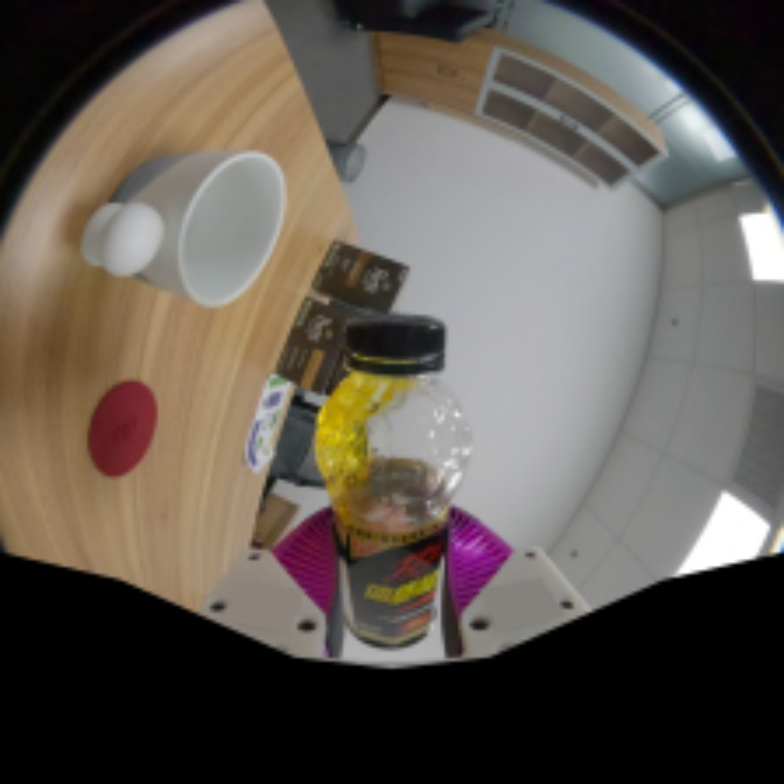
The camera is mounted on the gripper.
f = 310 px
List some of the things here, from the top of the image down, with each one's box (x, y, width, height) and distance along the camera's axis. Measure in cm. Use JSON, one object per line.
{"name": "black cardboard box", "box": [312, 242, 98, 73], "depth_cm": 50.7}
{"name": "black cardboard box", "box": [276, 298, 95, 98], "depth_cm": 51.2}
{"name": "black office chair", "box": [262, 392, 64, 108], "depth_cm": 128.4}
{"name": "brown cardboard box", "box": [252, 494, 46, 56], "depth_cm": 139.1}

